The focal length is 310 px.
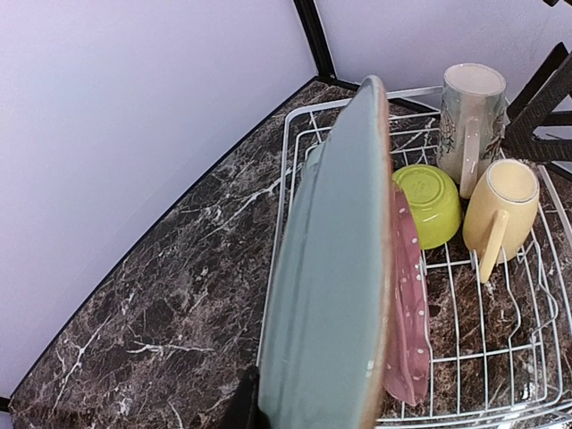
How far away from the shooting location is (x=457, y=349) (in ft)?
0.923

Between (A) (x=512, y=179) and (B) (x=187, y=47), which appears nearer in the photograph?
(A) (x=512, y=179)

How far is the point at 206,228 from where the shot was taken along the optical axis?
0.512m

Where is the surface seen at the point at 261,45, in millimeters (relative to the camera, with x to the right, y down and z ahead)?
(-34, -347, 558)

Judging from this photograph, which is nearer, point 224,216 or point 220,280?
point 220,280

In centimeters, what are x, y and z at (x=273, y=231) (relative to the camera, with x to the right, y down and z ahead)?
(-0.8, 2.4, 46.0)

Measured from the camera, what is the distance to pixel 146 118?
482 mm

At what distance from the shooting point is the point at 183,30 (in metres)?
0.446

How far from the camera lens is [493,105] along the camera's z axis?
255mm

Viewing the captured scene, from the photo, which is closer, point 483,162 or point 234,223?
point 483,162

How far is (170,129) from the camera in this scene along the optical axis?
52.4 cm

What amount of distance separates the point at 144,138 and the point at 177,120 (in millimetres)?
71

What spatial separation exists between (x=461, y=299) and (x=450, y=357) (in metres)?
0.071

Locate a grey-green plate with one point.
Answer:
[335, 269]

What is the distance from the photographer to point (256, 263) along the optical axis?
0.441 metres

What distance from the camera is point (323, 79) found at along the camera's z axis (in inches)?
25.72

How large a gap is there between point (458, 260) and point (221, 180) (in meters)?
0.420

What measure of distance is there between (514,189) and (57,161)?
61.1cm
